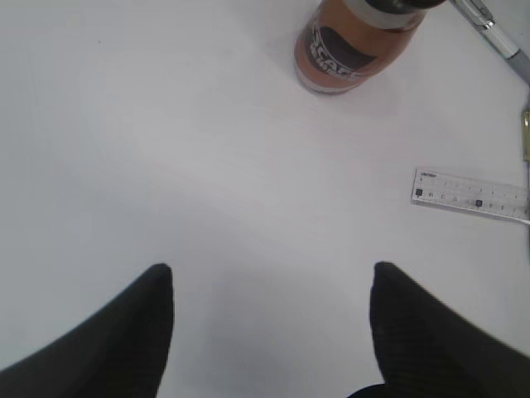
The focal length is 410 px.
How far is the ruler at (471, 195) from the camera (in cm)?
33.8
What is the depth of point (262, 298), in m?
0.305
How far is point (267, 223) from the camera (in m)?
0.306
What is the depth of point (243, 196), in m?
0.303
